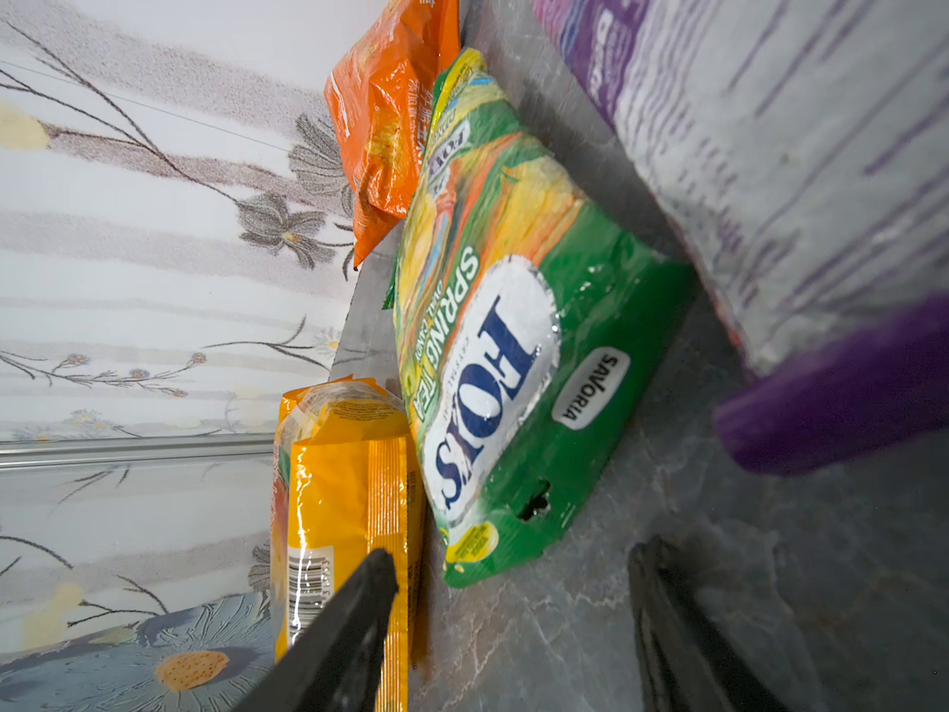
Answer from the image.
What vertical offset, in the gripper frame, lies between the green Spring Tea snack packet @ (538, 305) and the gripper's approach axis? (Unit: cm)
up: 5.4
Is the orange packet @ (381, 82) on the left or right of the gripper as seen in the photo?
left
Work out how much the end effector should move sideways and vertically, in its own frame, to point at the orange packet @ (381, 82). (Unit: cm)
left: 6.9 and up: 11.0
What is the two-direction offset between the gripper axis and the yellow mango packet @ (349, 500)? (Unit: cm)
left: 7.3 and down: 5.6
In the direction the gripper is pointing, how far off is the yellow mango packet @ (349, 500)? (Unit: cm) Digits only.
7.4
